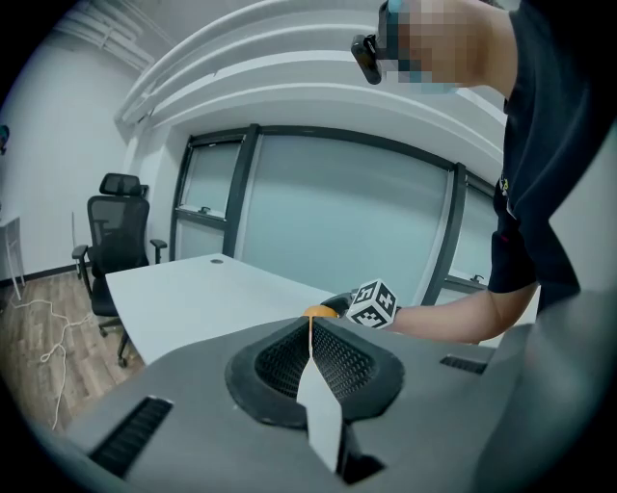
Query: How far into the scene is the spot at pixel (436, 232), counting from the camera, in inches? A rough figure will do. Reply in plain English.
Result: The distance between the lens and the spot at pixel (436, 232) is 35 in.
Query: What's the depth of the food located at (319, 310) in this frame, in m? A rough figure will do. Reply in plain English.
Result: The distance from the camera to the food located at (319, 310) is 0.38 m.
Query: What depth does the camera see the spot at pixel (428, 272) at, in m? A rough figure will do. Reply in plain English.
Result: In this image, the depth of the spot at pixel (428, 272) is roughly 0.94 m.
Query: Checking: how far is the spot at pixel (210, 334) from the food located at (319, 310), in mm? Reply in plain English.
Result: distance from the spot at pixel (210, 334) to the food located at (319, 310) is roughly 285 mm
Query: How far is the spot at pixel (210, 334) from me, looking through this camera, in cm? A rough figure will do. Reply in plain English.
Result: The depth of the spot at pixel (210, 334) is 28 cm.
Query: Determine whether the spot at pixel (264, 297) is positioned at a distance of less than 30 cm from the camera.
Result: No.
